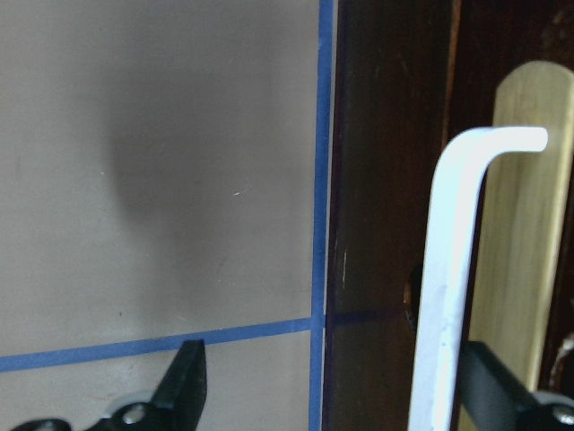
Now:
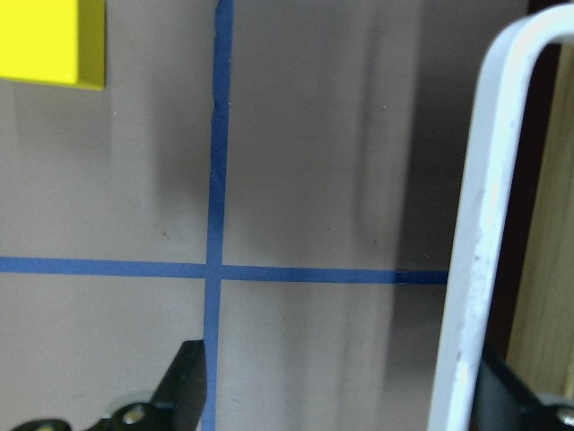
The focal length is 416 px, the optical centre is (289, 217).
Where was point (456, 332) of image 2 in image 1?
moved
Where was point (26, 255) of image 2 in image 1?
out of view
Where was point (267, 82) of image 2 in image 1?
out of view
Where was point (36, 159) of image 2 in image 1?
out of view
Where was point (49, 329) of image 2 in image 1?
out of view
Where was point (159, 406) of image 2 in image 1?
on the gripper
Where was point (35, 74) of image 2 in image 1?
out of view
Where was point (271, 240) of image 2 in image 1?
out of view
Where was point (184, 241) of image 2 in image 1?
out of view
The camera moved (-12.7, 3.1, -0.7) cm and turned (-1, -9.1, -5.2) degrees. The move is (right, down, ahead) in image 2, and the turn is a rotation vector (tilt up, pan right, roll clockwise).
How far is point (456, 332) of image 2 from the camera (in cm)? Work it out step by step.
Match in image 1: it moved, so can't triangulate
Estimated depth ≈ 13.4 cm
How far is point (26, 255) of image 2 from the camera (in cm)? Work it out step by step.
Match in image 1: out of view, so can't triangulate
Estimated depth ≈ 25.8 cm
